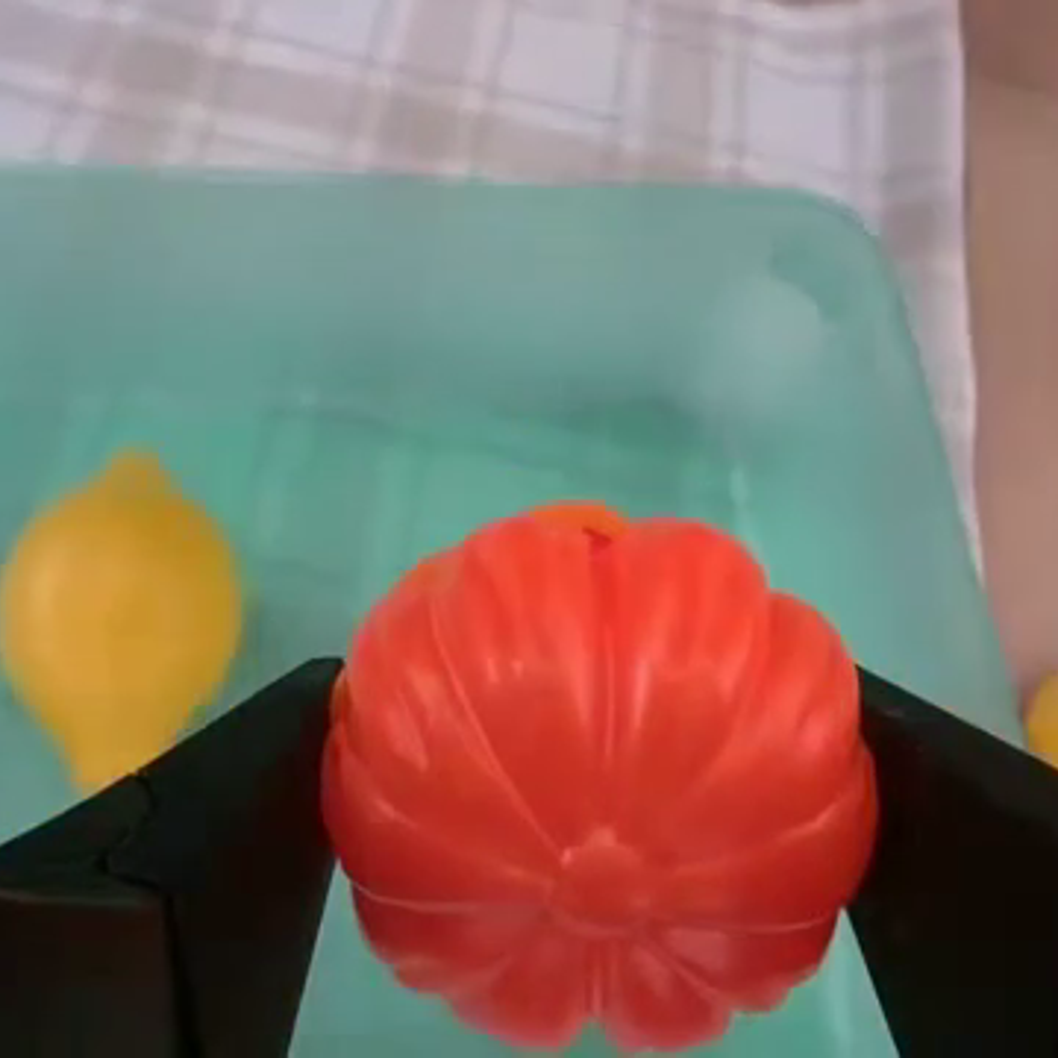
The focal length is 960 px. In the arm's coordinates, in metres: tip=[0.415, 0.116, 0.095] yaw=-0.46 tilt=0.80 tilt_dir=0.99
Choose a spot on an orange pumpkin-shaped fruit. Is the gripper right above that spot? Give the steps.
Orange pumpkin-shaped fruit: at (601, 806)
Going straight down, the gripper lands at: (584, 704)
Error right in the image: about -0.006 m
Error up in the image: about -0.017 m
Image right, in the arm's axes = (cos(yaw), sin(yaw)) = (cos(-0.46), sin(-0.46)) = (0.896, -0.444)
Image up, in the arm's axes = (-sin(yaw), cos(yaw)) = (0.444, 0.896)
Move = error right * image right + error up * image up = -0.006 * (0.896, -0.444) + (-0.017) * (0.444, 0.896) = (-0.013, -0.013) m
Target = tip + move = (0.415, 0.116) + (-0.013, -0.013) = (0.402, 0.103) m
Distance to move = sqrt((-0.013)^2 + (-0.013)^2) = 0.018 m
Lined up (within 0.02 m)? 0.018 < 0.02, so yes
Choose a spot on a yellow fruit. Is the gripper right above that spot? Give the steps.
Yellow fruit: at (119, 589)
Going straight down, the gripper lands at: (584, 704)
Error right in the image: about -0.069 m
Error up in the image: about 0.033 m
Image right, in the arm's axes = (cos(yaw), sin(yaw)) = (cos(-0.46), sin(-0.46)) = (0.896, -0.444)
Image up, in the arm's axes = (-sin(yaw), cos(yaw)) = (0.444, 0.896)
Move = error right * image right + error up * image up = -0.069 * (0.896, -0.444) + 0.033 * (0.444, 0.896) = (-0.047, 0.060) m
Target = tip + move = (0.415, 0.116) + (-0.047, 0.060) = (0.368, 0.176) m
Distance to move = sqrt((-0.047)^2 + 0.060^2) = 0.076 m
Lined up (within 0.02 m)? 0.076 >= 0.02, so no
